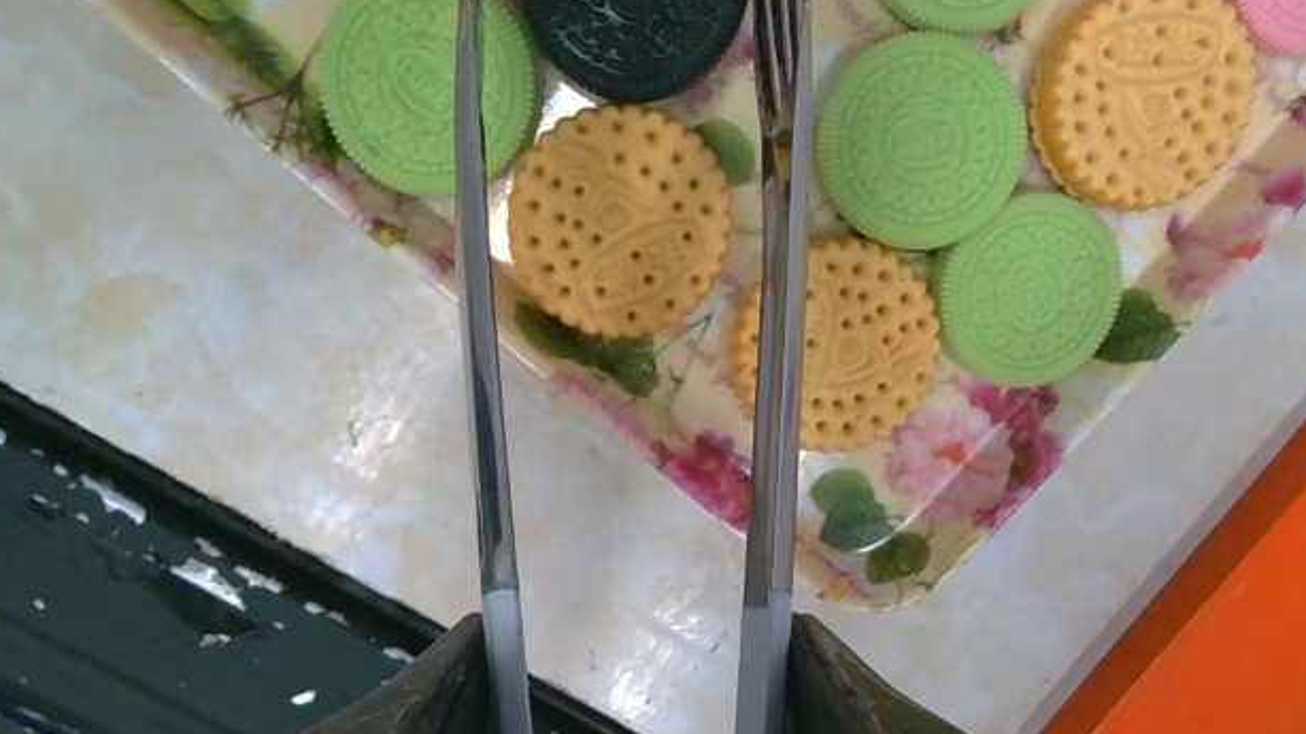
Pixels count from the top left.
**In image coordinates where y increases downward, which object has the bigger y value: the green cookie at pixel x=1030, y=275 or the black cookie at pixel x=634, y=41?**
the green cookie

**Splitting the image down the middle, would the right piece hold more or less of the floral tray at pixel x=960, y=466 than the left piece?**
more

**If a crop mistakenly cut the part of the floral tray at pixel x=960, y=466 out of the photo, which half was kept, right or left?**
left

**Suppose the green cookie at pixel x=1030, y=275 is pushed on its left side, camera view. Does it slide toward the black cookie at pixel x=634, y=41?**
no

